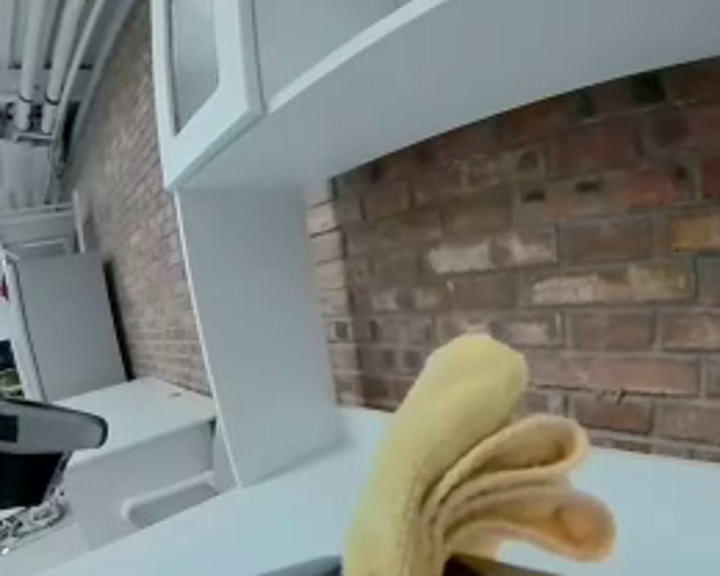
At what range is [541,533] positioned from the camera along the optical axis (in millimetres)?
101

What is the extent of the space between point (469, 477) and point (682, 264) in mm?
472

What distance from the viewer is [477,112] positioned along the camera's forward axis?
483 mm

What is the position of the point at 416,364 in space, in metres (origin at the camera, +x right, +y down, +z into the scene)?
(0.102, 0.137, 0.738)

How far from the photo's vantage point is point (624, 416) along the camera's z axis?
1.550 ft

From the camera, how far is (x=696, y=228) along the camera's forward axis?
1.286 ft

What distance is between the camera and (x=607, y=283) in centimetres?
47.7

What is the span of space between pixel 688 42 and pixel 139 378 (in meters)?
2.612

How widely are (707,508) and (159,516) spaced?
125.7 centimetres

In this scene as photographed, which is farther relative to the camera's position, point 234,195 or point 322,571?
point 234,195

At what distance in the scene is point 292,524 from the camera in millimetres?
528

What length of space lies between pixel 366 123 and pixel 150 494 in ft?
3.687

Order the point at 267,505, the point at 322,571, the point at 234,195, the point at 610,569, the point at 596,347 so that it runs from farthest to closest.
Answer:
the point at 234,195 > the point at 267,505 > the point at 596,347 > the point at 610,569 > the point at 322,571

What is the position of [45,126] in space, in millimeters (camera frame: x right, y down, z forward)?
(-2140, -1140, 2498)

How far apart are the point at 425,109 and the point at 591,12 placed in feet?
0.732

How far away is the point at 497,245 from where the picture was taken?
0.589 meters

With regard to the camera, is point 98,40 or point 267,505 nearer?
point 267,505

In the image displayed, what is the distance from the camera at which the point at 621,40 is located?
29.7 centimetres

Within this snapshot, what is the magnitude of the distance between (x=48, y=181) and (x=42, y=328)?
84.56 inches

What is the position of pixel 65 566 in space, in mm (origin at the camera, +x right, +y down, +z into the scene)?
(-437, 380, 462)

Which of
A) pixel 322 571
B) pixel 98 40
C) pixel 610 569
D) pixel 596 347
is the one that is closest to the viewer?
pixel 322 571

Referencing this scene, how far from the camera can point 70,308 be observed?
6.958 feet

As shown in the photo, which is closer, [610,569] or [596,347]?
[610,569]
